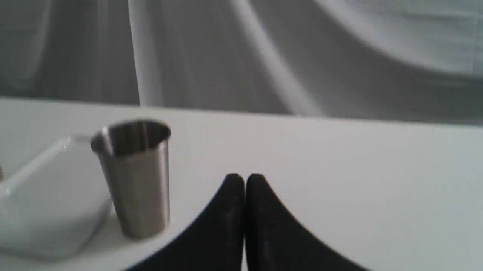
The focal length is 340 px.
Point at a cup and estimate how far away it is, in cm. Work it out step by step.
Location: (129, 143)
Opposite edges: (130, 121), (130, 237)
Size in the image = 237 − 121 = 116 px
Real size ≈ 14.8 cm
Depth = focal length × real size / size in the image = 340 × 14.8 / 116 = 43.4 cm
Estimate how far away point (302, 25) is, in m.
1.401
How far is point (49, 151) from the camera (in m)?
0.609
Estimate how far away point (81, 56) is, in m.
1.597
